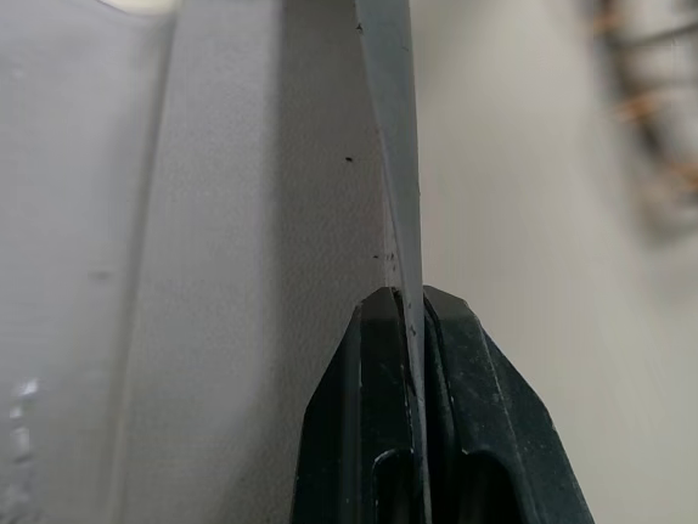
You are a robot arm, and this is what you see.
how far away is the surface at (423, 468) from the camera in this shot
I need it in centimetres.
6.3 centimetres
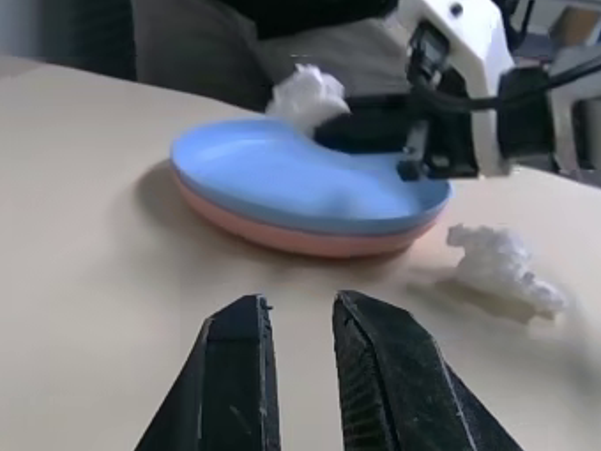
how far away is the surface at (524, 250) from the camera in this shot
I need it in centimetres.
43.1 centimetres
